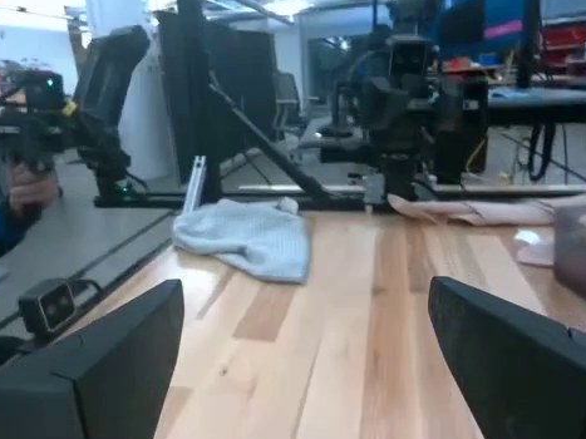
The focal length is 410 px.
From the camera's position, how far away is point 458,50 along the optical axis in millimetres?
1165

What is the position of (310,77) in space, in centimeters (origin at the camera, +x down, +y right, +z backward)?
(-164.7, 19.7, -476.2)

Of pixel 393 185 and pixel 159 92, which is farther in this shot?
pixel 159 92

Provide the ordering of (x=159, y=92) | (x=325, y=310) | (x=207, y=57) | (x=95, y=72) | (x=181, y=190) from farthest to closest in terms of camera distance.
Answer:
(x=159, y=92)
(x=181, y=190)
(x=95, y=72)
(x=207, y=57)
(x=325, y=310)

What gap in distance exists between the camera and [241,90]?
463.5 centimetres

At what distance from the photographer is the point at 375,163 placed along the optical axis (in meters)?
0.743

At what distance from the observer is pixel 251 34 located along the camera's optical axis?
4654mm

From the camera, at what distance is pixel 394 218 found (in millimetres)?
707

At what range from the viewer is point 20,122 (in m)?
0.507

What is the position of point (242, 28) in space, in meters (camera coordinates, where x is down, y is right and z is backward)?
(-2.180, -0.577, -4.638)

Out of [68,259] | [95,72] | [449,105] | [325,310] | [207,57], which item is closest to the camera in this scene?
[325,310]

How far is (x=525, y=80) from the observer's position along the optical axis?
136.4 centimetres

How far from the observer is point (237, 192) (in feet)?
2.808

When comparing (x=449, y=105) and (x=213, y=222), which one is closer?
(x=449, y=105)

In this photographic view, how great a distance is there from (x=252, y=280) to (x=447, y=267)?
0.812 ft

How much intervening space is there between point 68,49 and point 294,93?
2.516 meters

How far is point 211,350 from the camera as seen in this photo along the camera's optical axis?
0.388 meters

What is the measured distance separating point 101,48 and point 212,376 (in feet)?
2.316

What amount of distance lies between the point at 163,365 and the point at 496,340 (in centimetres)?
6.9

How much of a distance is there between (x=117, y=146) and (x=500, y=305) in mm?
882

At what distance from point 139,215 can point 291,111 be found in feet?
14.157

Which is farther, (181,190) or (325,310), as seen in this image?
(181,190)

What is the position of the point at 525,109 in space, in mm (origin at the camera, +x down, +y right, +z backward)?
(-270, 570, -1037)
